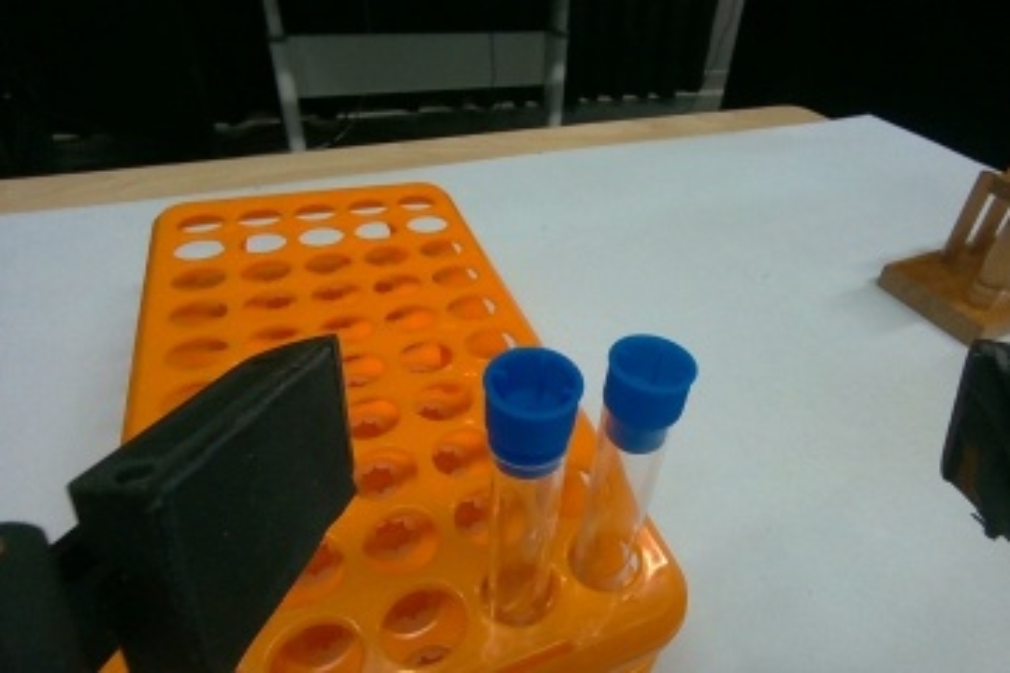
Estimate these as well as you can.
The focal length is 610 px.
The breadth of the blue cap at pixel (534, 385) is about 14 millimetres.
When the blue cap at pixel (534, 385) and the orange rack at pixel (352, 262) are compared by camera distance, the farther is the orange rack.
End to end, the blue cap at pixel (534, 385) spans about 22 millimetres.
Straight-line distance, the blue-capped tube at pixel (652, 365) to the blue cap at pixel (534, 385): 25 millimetres.
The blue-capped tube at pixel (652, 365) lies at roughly 115 millimetres from the camera.
